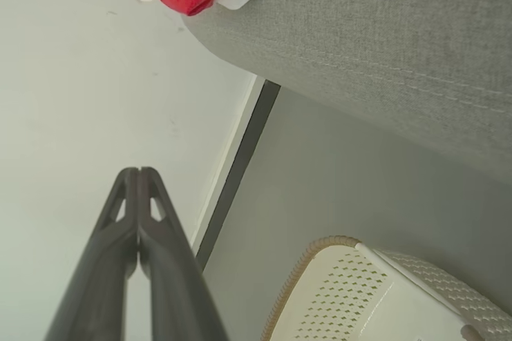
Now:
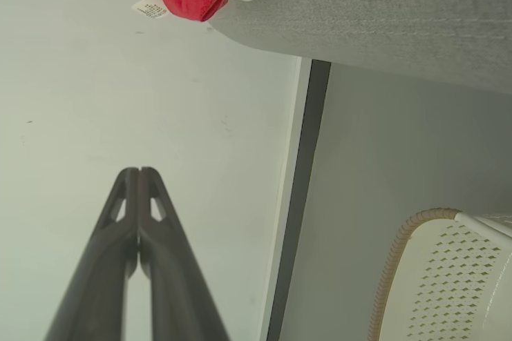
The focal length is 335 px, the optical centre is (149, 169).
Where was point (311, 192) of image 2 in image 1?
[236, 205]
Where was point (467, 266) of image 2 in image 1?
[353, 291]
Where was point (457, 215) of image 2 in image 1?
[357, 245]
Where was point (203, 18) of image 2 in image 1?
[189, 13]
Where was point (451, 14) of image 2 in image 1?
[405, 65]
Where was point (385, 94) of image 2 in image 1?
[318, 131]
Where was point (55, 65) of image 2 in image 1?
[16, 20]
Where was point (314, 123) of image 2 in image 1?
[252, 143]
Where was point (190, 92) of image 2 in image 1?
[148, 84]
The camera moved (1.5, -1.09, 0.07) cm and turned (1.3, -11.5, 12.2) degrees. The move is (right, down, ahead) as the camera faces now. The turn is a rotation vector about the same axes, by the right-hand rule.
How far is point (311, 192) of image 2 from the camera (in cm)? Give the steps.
In image 1: (236, 205)
Lens distortion: small
Without the rotation = (236, 205) rotated by (-1.3, 11.5, -12.2) degrees = (320, 188)
Shift in x = 320 - 311 = 9 px, too small to triangulate
Estimated depth: about 75.4 cm
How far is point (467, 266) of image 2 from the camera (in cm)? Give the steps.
In image 1: (353, 291)
Lens distortion: too large to triangulate
Estimated depth: about 39.8 cm
